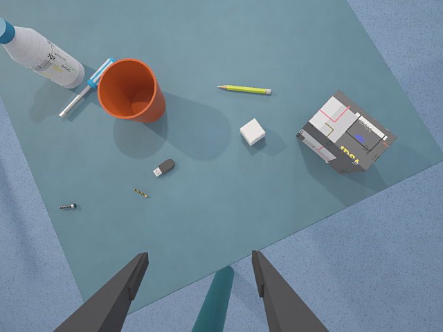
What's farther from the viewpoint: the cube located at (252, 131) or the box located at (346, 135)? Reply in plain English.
That would be the cube.
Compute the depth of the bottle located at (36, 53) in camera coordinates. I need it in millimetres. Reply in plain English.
Roughly 372mm from the viewpoint.
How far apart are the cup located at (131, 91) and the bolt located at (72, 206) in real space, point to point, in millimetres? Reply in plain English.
I'd say 225mm.
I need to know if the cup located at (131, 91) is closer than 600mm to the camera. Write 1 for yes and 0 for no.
1
